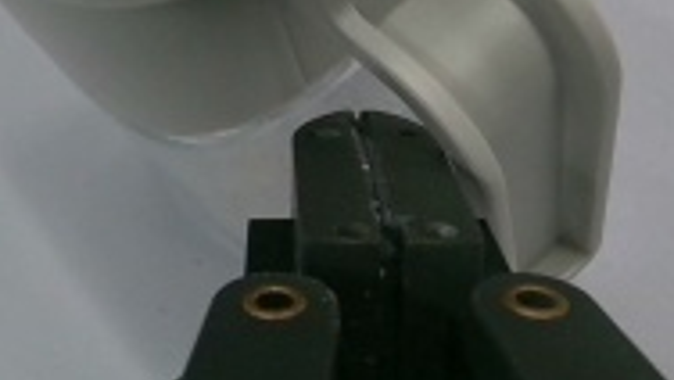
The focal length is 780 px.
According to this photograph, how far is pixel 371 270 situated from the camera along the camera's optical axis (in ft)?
0.264

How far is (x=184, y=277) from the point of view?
178mm

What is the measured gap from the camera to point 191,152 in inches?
7.48

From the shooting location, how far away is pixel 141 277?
181 mm

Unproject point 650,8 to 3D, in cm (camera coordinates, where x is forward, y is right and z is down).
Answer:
(18.2, 7.2, -4.2)

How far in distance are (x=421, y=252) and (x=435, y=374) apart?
0.012 m

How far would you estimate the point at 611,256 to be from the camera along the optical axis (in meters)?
0.163

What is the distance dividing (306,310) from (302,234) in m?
0.012

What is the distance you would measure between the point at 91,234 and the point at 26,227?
0.73 inches

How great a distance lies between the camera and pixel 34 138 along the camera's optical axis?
7.97 inches

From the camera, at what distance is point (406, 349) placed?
0.263 feet

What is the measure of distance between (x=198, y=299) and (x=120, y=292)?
0.020m

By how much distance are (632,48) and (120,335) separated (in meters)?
0.133

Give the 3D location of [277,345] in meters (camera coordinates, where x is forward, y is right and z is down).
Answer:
(0.067, -0.005, 0.013)

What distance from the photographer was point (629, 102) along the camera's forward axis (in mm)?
175

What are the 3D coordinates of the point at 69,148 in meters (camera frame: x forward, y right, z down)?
(0.198, -0.069, -0.011)

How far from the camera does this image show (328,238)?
3.19 inches
